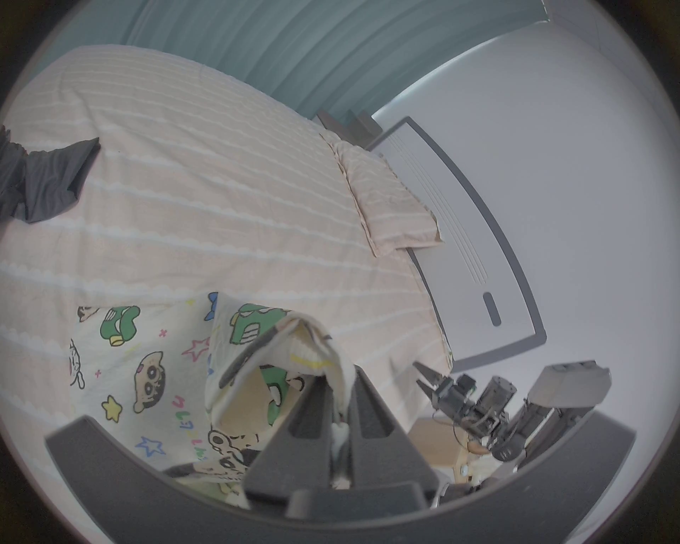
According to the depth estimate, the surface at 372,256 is 0.608 m from the camera.
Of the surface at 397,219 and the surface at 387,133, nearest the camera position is the surface at 397,219.
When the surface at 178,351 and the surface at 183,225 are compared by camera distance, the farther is the surface at 183,225.
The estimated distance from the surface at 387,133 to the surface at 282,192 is 1.123 m.
